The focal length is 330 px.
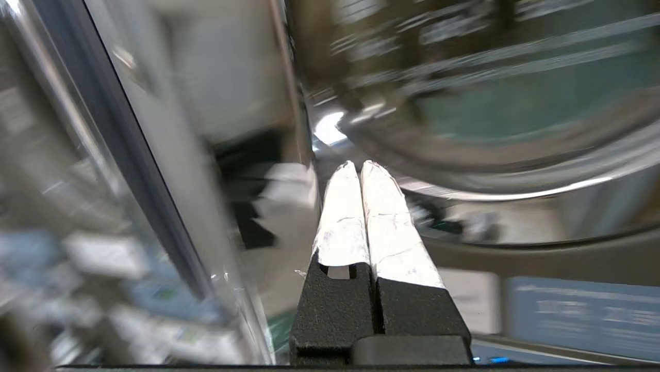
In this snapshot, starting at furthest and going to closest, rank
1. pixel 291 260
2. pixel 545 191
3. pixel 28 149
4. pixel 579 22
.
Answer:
pixel 28 149, pixel 291 260, pixel 545 191, pixel 579 22

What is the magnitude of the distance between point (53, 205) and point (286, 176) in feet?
2.29

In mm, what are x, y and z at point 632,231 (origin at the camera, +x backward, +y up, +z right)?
(-290, -40, 264)

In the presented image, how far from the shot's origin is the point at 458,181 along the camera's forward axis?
0.34 m

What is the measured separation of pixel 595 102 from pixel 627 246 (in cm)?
13.7

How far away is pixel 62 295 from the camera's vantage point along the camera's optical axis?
104.0 cm

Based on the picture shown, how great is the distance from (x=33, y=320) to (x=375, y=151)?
1559mm

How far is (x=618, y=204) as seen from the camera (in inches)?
11.22

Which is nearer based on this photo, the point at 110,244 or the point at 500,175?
the point at 500,175

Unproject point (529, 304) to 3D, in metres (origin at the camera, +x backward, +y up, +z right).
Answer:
(-0.364, -0.129, 0.217)

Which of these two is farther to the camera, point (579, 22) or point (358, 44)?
point (358, 44)

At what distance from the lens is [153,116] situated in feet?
1.62

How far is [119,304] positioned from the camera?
88.2 centimetres

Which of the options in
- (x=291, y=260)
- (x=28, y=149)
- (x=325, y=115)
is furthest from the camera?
(x=28, y=149)

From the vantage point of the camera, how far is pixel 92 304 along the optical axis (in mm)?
1000

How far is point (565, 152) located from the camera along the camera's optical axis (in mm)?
286

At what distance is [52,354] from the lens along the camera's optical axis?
1.36m

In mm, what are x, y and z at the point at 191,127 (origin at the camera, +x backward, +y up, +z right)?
(-480, 84, -201)

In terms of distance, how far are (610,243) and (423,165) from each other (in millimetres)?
181

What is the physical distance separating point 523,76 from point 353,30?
0.504ft

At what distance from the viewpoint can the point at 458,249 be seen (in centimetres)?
37.2
